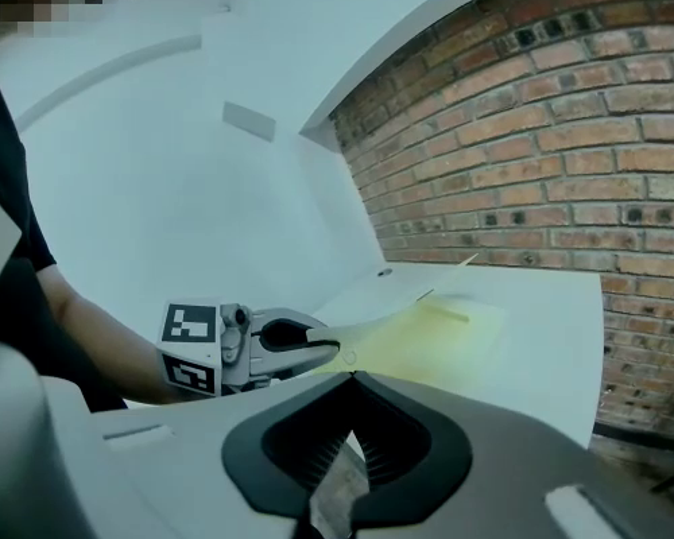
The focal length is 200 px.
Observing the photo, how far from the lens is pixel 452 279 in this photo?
571 mm

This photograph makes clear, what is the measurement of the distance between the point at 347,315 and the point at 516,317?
0.490 metres

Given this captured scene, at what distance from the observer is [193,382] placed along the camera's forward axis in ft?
0.538

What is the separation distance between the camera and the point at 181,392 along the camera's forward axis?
0.183 metres

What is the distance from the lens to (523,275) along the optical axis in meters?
0.419

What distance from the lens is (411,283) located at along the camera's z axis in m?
0.667

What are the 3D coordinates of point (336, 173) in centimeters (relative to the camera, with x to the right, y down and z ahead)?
(-0.7, -40.4, 81.4)

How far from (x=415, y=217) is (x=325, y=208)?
1.174ft

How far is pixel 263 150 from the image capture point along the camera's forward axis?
778mm

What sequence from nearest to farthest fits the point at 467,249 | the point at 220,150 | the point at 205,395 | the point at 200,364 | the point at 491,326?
the point at 200,364, the point at 205,395, the point at 491,326, the point at 467,249, the point at 220,150

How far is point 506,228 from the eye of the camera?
440mm

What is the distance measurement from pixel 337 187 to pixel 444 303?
61.3 centimetres

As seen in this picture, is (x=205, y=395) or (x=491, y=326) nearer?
(x=205, y=395)

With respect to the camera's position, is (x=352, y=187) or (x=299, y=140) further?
(x=352, y=187)

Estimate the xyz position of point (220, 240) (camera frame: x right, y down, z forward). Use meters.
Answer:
(-0.460, -0.115, 0.754)

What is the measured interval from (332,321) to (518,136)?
2.430 feet

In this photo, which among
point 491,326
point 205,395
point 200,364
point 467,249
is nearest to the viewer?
point 200,364

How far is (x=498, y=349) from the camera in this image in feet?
0.998

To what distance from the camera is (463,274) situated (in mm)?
569

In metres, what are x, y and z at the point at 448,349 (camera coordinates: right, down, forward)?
(0.229, 0.167, 0.369)

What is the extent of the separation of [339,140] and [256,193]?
1.326 ft

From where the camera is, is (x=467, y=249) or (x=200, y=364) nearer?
(x=200, y=364)

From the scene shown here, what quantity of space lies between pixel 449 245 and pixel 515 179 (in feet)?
0.972
